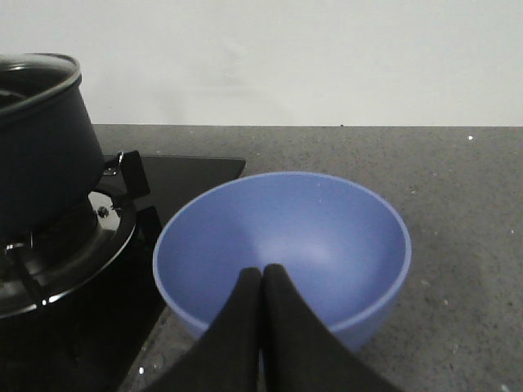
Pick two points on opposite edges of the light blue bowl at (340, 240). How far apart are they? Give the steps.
Actual size ≈ 14.2 cm
Opposite edges: (156, 247), (408, 267)
Size in the image = √((408 − 156)² + (267 − 247)²) = 253 px
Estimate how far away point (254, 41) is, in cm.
50.3
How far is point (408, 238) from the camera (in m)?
0.227
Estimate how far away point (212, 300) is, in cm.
25.4
